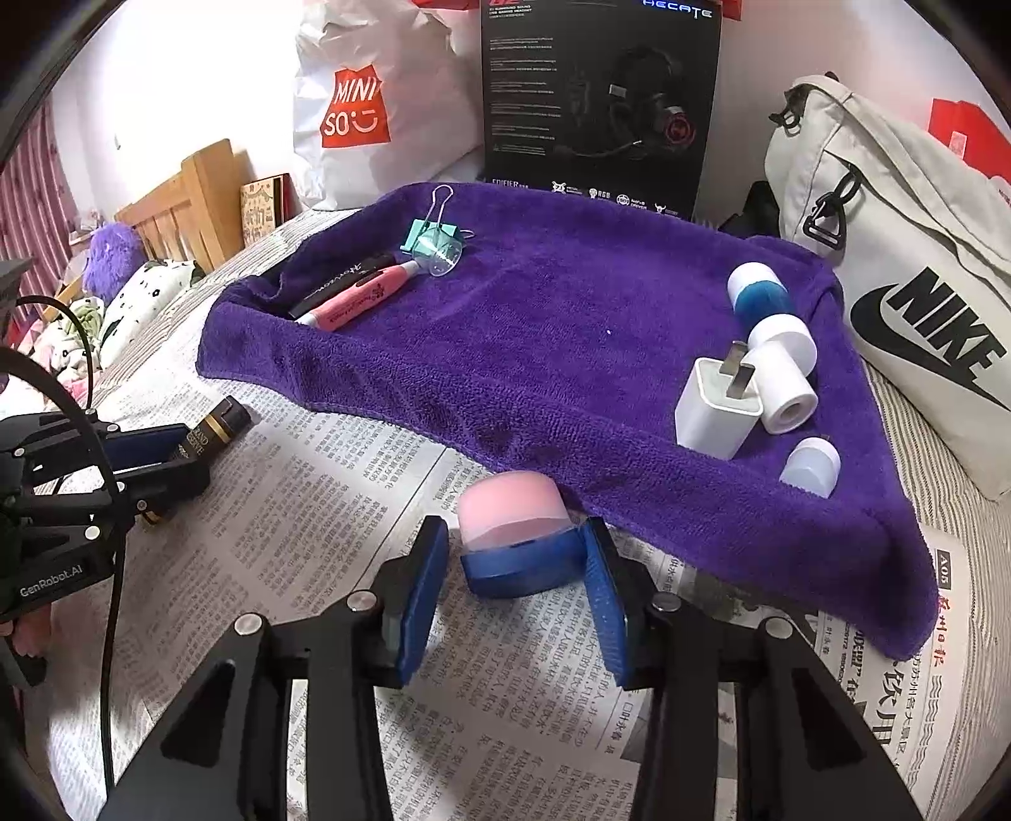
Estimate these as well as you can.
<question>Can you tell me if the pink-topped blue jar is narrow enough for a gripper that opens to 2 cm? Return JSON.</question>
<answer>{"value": false}</answer>
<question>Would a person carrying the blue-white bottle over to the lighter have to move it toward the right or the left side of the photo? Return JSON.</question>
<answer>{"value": "left"}</answer>
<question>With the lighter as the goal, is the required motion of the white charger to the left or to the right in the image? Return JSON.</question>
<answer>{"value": "left"}</answer>
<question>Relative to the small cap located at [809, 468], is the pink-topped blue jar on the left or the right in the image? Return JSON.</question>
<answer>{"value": "left"}</answer>
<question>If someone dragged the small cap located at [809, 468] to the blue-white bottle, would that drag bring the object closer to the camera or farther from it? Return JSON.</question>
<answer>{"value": "farther"}</answer>
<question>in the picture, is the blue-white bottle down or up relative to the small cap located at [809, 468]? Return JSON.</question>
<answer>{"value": "up"}</answer>
